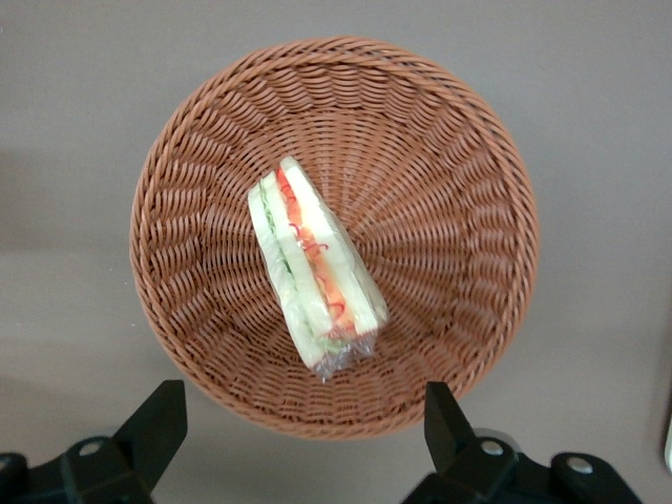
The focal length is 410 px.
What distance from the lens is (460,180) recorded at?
0.317 meters

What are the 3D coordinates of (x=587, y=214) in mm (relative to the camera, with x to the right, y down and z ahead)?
(207, -36, 338)

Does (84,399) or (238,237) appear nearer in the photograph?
(238,237)

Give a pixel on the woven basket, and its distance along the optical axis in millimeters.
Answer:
(463, 189), 318 millimeters

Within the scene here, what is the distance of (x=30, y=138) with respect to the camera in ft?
1.087

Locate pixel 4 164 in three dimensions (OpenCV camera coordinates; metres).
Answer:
(-0.277, -0.077, 0.336)

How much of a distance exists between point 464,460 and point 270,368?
0.873ft

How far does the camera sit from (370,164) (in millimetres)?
318

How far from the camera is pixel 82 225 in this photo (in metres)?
0.345

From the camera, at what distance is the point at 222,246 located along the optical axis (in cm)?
33.6

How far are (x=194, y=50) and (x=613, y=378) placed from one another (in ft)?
1.492

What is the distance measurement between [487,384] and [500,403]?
23 mm

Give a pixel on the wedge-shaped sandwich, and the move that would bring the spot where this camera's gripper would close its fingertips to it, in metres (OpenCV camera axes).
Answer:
(314, 269), offset (-0.003, -0.045, 0.083)

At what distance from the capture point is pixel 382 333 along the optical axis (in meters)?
0.344

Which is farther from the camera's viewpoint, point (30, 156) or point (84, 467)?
point (30, 156)

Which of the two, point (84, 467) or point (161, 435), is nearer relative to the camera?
point (84, 467)

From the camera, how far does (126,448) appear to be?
0.366 feet

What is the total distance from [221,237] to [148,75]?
0.459 feet

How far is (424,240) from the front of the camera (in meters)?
0.329
